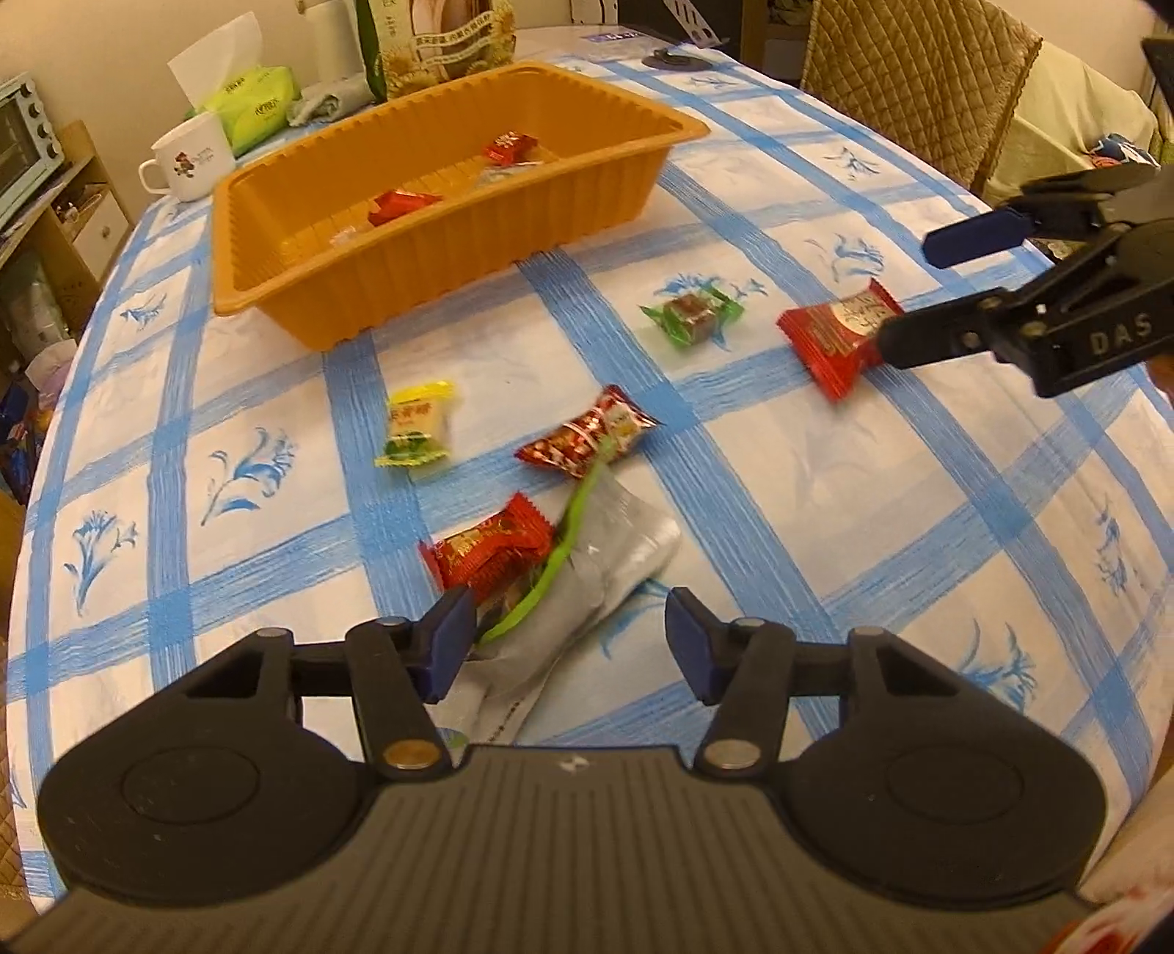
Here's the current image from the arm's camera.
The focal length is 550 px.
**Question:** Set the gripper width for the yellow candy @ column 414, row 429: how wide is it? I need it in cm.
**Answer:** 2.7 cm.

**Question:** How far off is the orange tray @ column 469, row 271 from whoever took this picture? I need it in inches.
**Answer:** 11.0 in.

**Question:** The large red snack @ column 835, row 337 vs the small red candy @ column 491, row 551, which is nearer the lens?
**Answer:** The small red candy.

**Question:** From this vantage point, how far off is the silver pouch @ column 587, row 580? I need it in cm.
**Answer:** 17.7 cm.

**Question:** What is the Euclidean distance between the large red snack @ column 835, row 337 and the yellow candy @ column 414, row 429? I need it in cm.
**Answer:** 18.7 cm.

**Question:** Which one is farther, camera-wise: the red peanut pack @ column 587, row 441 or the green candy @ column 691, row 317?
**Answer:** The green candy.

